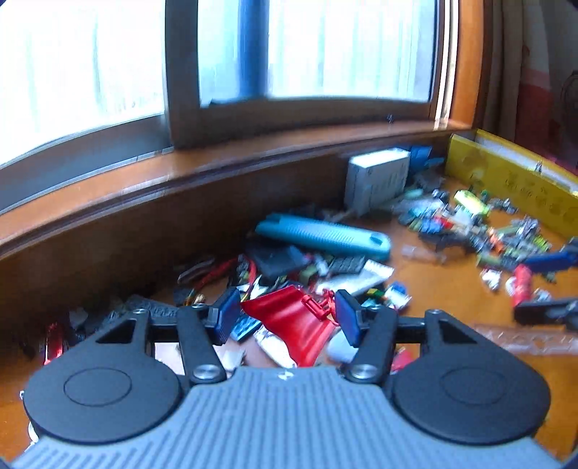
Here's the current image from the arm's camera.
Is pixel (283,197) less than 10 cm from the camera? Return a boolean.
false
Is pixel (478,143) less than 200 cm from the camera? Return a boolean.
true
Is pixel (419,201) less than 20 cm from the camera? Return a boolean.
false
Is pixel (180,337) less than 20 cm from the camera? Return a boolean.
true
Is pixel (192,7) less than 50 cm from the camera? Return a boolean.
true
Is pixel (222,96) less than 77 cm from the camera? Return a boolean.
true
